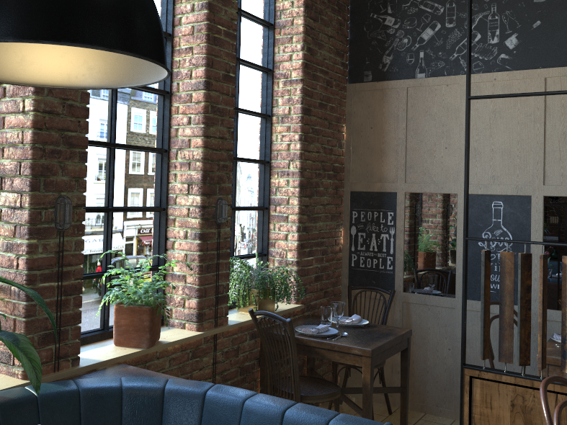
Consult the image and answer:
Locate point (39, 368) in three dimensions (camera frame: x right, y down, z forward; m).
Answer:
(-0.87, 0.56, 2.21)

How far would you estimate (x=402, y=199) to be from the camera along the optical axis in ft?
16.7

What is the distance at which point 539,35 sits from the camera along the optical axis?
4657mm

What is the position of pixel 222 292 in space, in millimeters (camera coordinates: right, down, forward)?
(-357, 470, 3774)

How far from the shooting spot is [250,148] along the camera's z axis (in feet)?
14.9

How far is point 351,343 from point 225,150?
138 cm

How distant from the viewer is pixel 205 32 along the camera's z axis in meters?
3.54

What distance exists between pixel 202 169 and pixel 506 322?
66.4 inches

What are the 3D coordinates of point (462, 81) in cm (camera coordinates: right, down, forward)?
(130, -98, 488)

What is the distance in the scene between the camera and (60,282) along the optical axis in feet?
8.72

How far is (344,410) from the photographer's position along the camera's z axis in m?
4.98

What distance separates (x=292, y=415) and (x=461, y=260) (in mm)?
2859

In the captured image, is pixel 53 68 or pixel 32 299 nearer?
pixel 53 68

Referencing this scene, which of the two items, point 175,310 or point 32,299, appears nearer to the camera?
point 32,299

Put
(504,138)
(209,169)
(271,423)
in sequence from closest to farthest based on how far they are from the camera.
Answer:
(271,423) < (209,169) < (504,138)

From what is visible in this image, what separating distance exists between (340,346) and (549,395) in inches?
47.9

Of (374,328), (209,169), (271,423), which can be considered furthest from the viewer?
(374,328)

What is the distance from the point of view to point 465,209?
3.14 m

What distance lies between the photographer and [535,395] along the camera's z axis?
303cm

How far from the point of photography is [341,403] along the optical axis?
200 inches

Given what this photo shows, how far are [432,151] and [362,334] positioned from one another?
5.22ft

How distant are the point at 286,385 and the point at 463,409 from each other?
1.14 meters

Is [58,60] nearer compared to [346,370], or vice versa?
[58,60]
